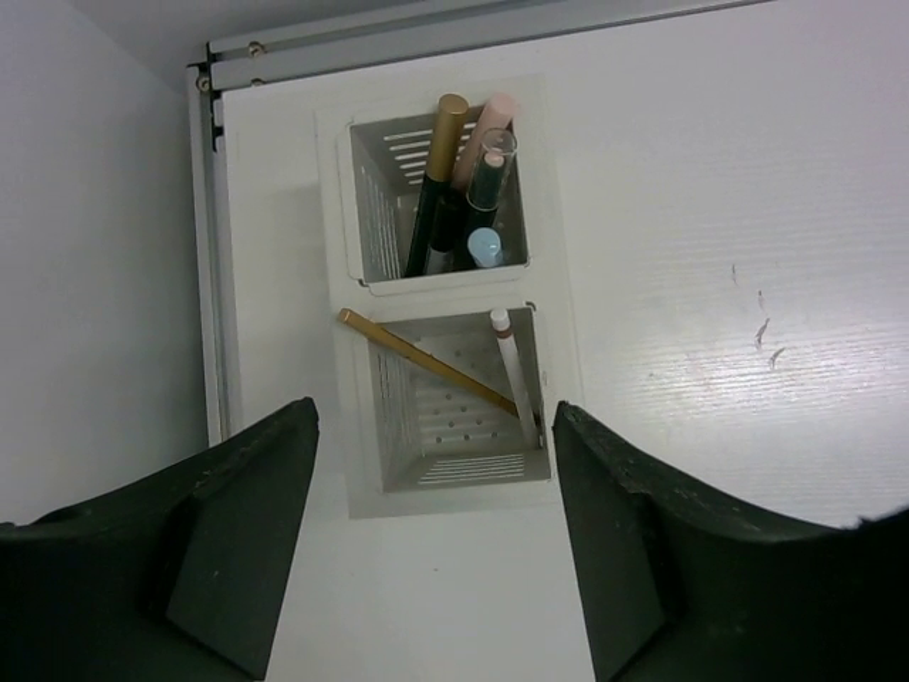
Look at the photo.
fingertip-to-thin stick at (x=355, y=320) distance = 4 inches
